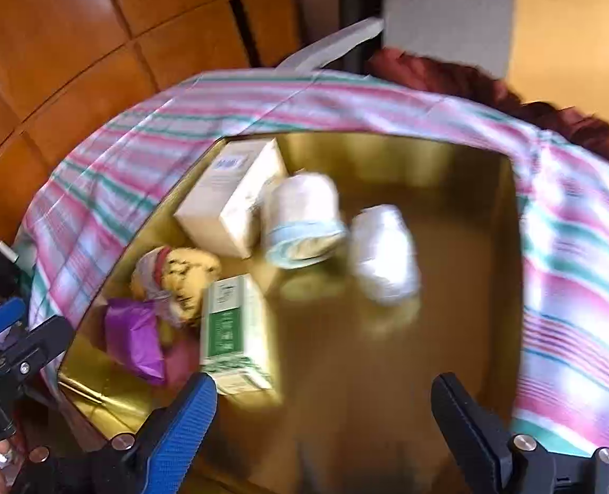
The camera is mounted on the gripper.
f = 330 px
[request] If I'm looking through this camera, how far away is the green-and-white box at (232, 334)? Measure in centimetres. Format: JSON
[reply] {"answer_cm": 17.9}
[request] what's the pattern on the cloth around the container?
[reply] The cloth has pink, green and white stripes.
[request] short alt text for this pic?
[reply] Gripper over assorted small items
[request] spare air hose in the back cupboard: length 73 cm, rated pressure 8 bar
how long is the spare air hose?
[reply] The spare air hose is 73 cm long.
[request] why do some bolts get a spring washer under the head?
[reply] A spring washer is meant to help keep the bolt from working loose under vibration.
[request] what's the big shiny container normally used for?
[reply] It's normally used for holding or carrying a group of items together.
